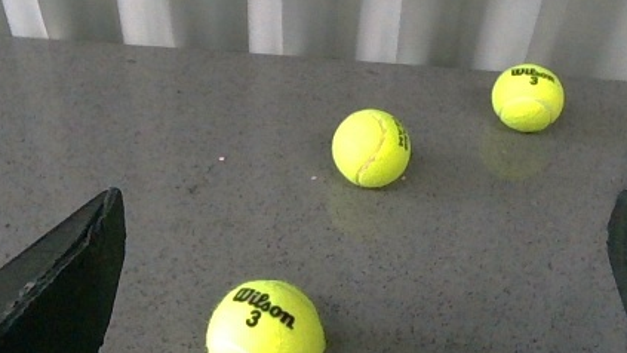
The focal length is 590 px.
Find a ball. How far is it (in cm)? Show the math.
Pixel: (264, 334)
Edge pixels: (206, 342), (323, 342)
Size in the image = 323 - 206 = 117 px
Real size: about 6.7 cm
Distance = focal length * real size / size in the image = 590 * 6.7 / 117 = 33.8 cm
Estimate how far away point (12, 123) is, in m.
0.57
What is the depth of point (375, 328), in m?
0.39
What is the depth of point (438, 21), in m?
0.69
